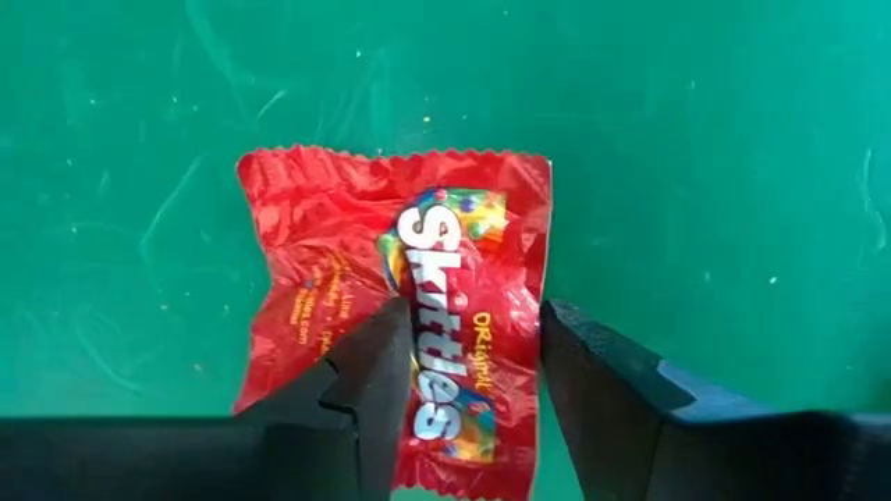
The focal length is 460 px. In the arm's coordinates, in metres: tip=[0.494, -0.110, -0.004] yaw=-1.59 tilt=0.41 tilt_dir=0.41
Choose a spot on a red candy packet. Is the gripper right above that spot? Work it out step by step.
Red candy packet: pixel (419, 227)
Where the gripper would land: (487, 325)
Error right in the image ≈ -0.013 m
Error up in the image ≈ 0.023 m
Image right, in the arm's axes = (cos(yaw), sin(yaw)) = (cos(-1.59), sin(-1.59)) = (-0.019, -1.000)
Image up, in the arm's axes = (-sin(yaw), cos(yaw)) = (1.000, -0.019)
Move = error right · image right + error up · image up = -0.013 · (-0.019, -1.000) + 0.023 · (1.000, -0.019) = (0.023, 0.013) m
New position = tip + move = (0.494, -0.110) + (0.023, 0.013) = (0.517, -0.097) m
Distance to move = √(0.023² + 0.013²) = 0.026 m
Lined up (within 0.02 m)? 0.026 ≥ 0.02, so no
